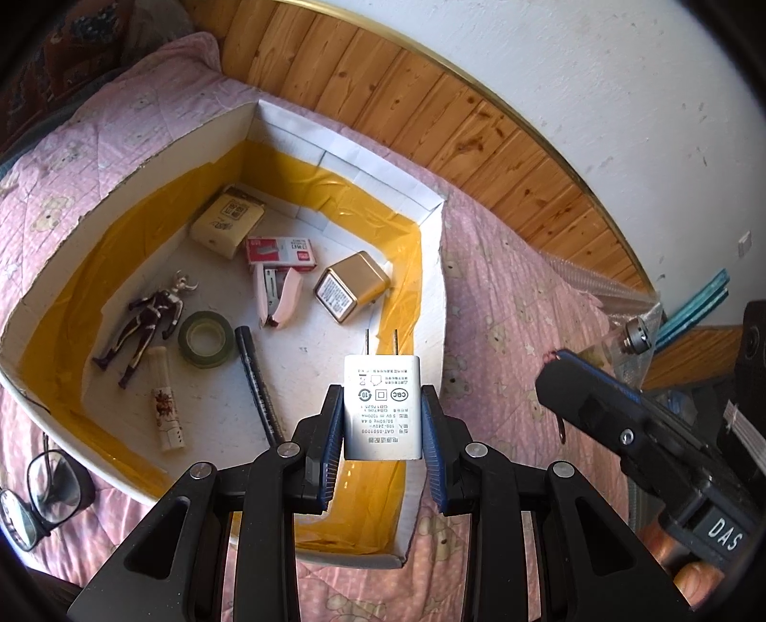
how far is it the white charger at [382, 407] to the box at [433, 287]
0.129 meters
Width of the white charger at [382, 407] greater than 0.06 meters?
No
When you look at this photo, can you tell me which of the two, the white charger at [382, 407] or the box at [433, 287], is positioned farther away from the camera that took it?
The box
